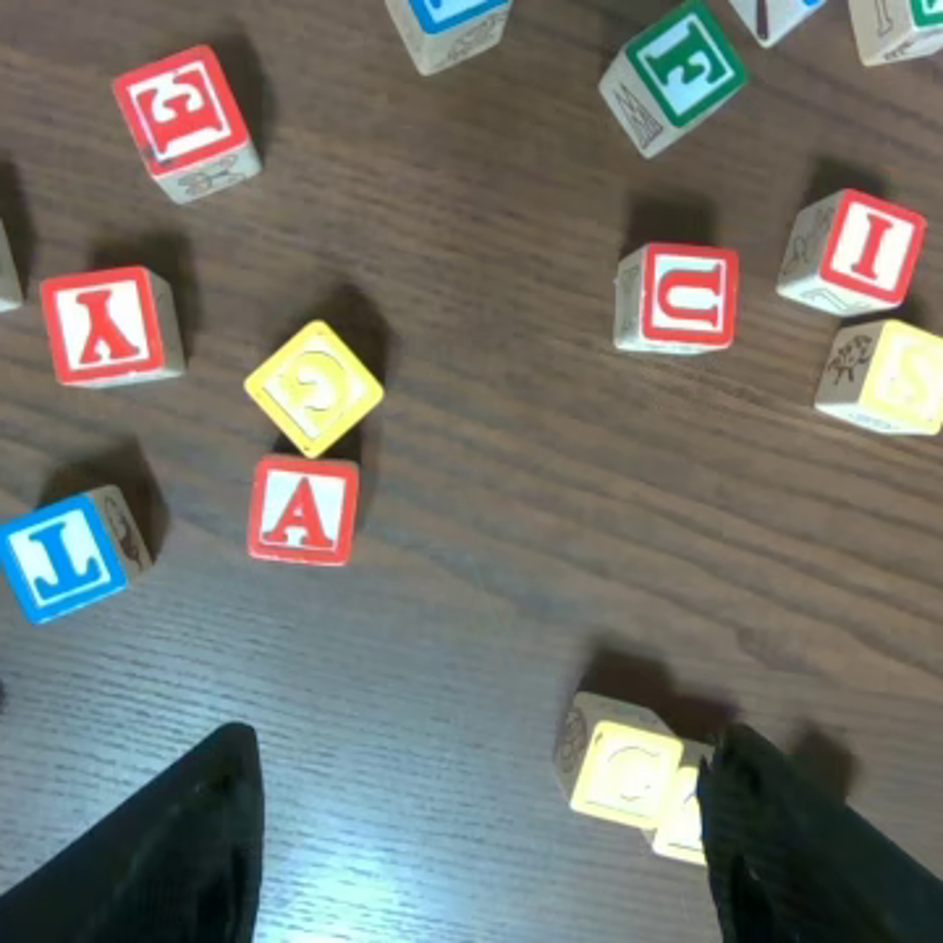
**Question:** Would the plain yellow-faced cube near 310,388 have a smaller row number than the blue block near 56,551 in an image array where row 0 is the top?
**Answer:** yes

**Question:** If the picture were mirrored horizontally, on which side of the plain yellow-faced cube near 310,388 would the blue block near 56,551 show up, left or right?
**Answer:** right

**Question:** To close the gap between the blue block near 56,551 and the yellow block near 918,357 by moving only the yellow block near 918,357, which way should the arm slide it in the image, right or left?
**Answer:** left

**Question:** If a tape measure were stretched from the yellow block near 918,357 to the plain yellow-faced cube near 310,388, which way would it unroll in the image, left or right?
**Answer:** left

